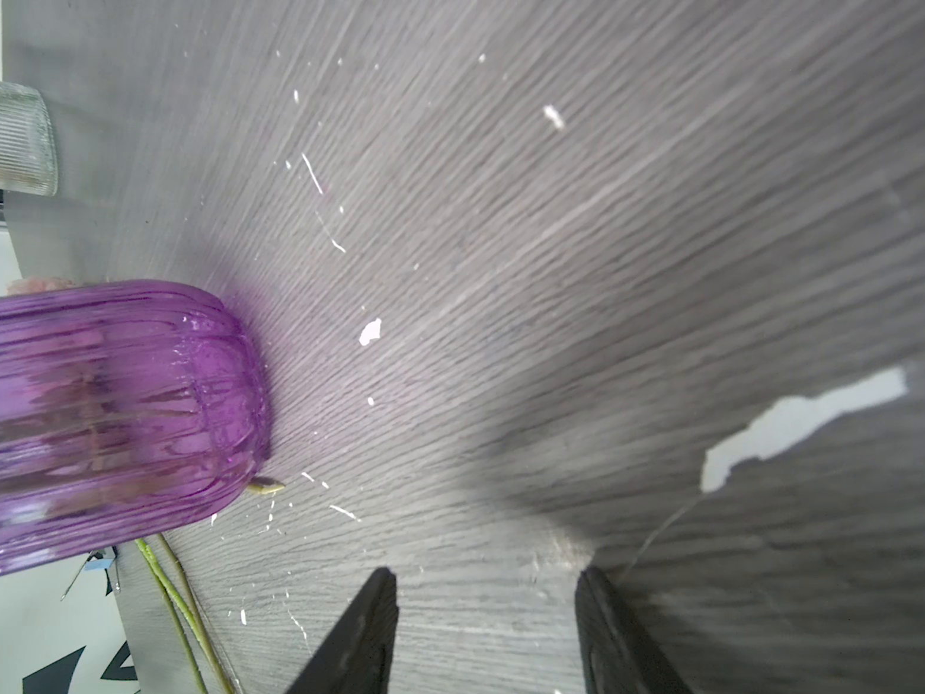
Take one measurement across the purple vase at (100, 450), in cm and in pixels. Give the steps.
Physical size ≈ 8.7 cm
Endpoints: (78, 288), (113, 544)
Size in pixels = √((113 − 78)² + (544 − 288)²) = 258 px
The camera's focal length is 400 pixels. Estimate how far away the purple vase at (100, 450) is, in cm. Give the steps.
Distance = focal length × physical size / size in pixels = 400 × 8.7 / 258 = 13.5 cm
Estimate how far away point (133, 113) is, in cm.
23.0
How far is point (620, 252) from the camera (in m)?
0.080
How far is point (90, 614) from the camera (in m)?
0.586
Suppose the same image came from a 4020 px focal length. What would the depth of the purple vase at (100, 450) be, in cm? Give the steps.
Distance = focal length × physical size / size in pixels = 4020 × 8.7 / 258 = 135.6 cm
